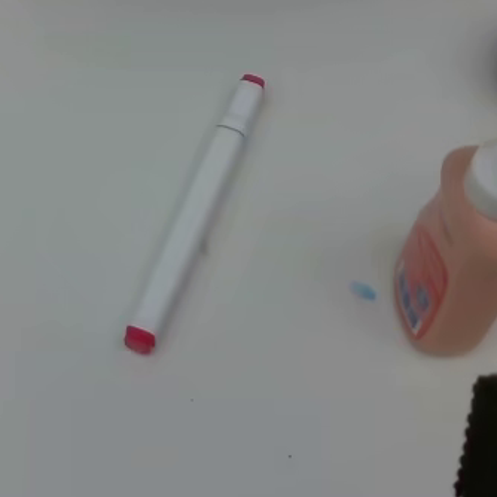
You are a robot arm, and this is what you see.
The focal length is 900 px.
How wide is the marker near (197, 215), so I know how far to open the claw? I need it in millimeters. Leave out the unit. 16
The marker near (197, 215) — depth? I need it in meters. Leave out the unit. 0.394
